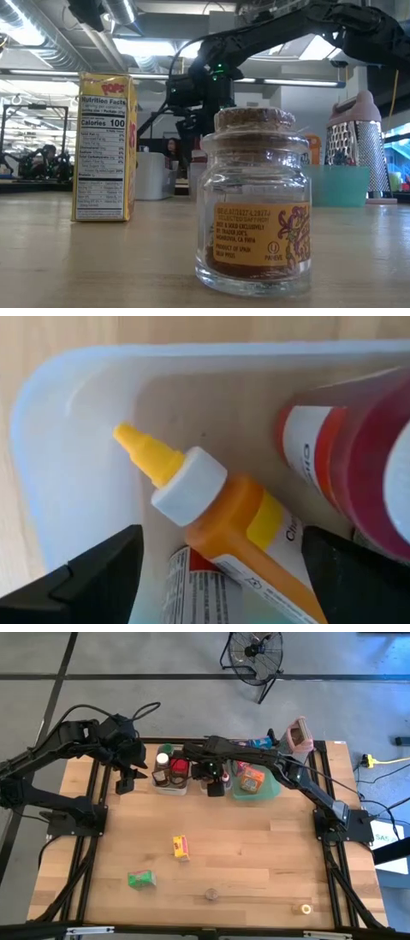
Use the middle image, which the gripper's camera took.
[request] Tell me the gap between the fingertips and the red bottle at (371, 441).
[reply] Approximately 2.5 in
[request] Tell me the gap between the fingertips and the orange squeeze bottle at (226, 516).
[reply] Approximately 0.7 in
